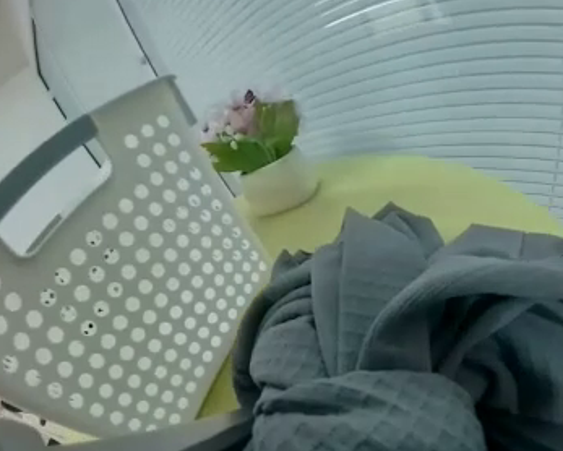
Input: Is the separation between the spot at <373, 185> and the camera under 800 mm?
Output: yes
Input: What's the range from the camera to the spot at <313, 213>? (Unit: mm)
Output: 371 mm
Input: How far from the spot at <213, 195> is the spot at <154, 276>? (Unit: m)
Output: 0.087 m
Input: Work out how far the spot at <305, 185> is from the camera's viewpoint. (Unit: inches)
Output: 16.4 in
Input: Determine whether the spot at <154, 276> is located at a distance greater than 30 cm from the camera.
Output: no
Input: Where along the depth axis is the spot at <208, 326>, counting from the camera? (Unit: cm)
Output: 21.7 cm
